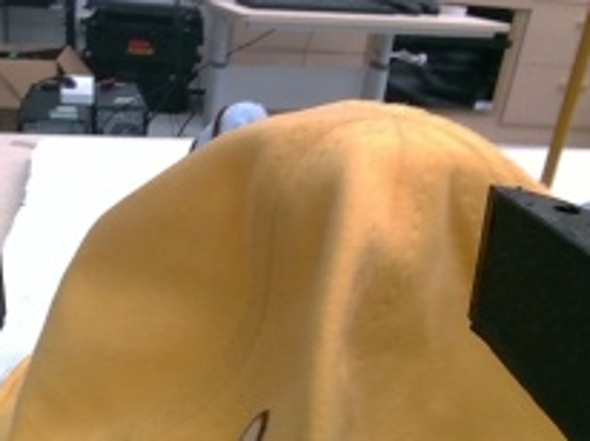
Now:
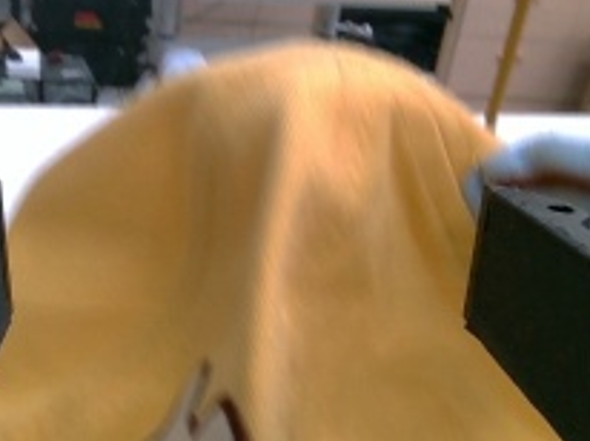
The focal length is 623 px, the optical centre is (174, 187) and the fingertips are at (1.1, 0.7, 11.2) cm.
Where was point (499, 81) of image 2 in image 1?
[563, 113]
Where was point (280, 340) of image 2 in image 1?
[338, 397]
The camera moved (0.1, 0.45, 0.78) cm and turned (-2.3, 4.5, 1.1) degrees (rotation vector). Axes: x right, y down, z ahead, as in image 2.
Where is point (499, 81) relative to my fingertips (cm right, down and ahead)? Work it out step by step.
Same point in image 1: (563, 113)
Lens distortion: small, but the parallax is too slight for a reliable depth
Depth by eye ≈ 26.7 cm
Right of the camera ≈ 14.1 cm
Down from the camera ≈ -4.6 cm
From the fingertips = (right, down, depth) − fingertips = (14.1, -4.6, 26.7) − (1.1, 0.7, 11.2) = (13.0, -5.3, 15.5) cm
Would closing now pinch that exact spot? no
